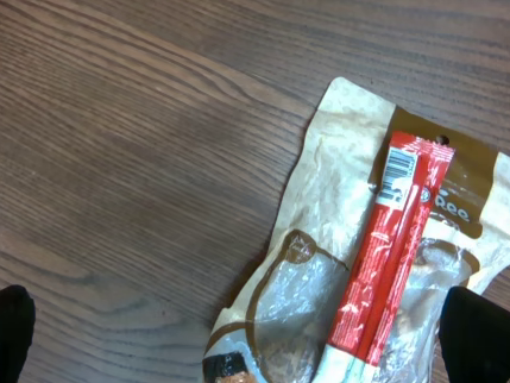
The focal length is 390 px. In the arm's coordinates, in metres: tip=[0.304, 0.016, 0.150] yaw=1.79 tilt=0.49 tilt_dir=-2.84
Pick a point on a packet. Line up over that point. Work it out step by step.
Packet: pixel (485, 231)
Spot straight below the gripper: (241, 232)
Error right in the image ≈ 0.144 m
Error up in the image ≈ 0.005 m
Image right, in the arm's axes = (cos(yaw), sin(yaw)) = (cos(1.79), sin(1.79)) = (-0.217, 0.976)
Image up, in the arm's axes = (-sin(yaw), cos(yaw)) = (-0.976, -0.217)
Move = error right · image right + error up · image up = 0.144 · (-0.217, 0.976) + 0.005 · (-0.976, -0.217) = (-0.036, 0.139) m
Goal = tip + move = (0.304, 0.016) + (-0.036, 0.139) = (0.268, 0.155) m
Distance to move = √((-0.036)² + 0.139²) = 0.144 m
Lined up to begin with (within 0.02 m)? 0.144 ≥ 0.02, so no
